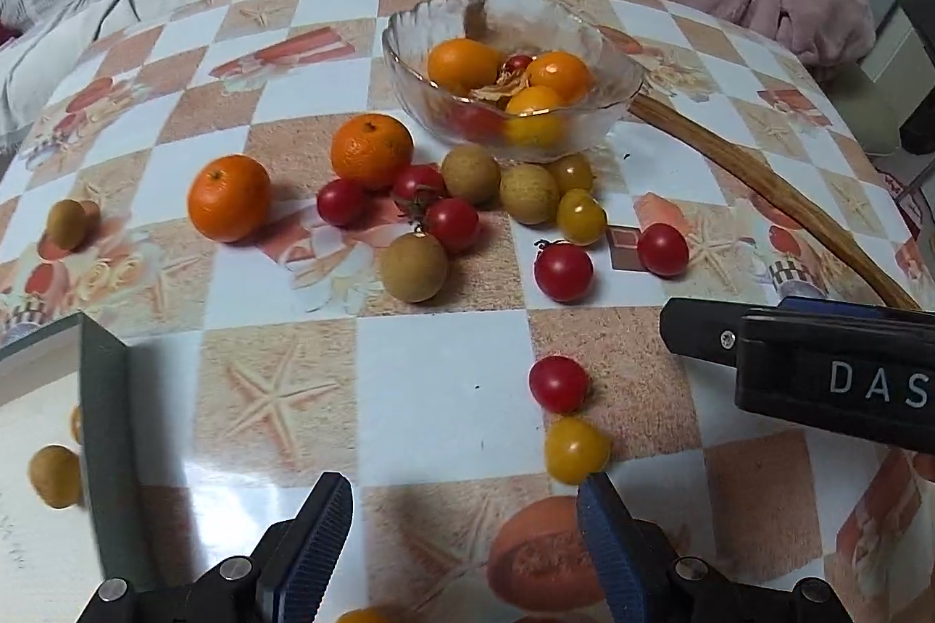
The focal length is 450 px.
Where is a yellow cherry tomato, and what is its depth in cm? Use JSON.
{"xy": [576, 450], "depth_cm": 13.9}
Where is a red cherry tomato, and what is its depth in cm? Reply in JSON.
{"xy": [558, 383], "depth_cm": 15.0}
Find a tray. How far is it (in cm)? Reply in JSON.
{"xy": [105, 421], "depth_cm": 12.5}
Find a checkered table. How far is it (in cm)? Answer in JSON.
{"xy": [431, 377], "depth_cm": 16.3}
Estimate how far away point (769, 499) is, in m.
0.15
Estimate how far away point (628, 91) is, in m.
0.18
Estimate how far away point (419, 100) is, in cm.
16.8
